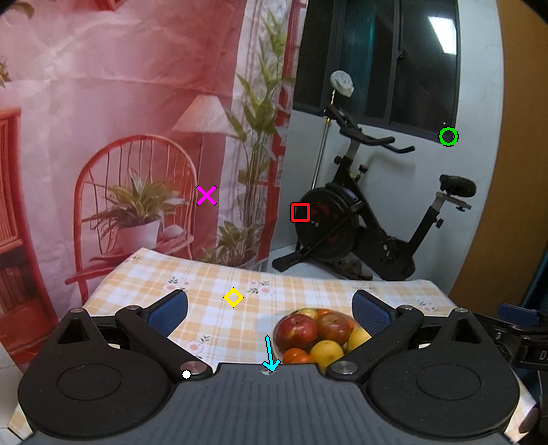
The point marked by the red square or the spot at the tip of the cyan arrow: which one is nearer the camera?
The spot at the tip of the cyan arrow

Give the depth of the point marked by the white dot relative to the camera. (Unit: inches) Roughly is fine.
~2 inches

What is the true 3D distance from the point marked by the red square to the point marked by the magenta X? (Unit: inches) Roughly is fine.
~38 inches

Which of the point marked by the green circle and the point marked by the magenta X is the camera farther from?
The point marked by the green circle

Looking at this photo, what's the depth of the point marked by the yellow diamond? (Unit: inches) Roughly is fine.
~21 inches

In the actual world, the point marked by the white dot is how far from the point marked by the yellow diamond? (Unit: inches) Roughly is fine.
~19 inches

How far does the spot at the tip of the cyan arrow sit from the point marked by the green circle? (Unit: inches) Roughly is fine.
~68 inches

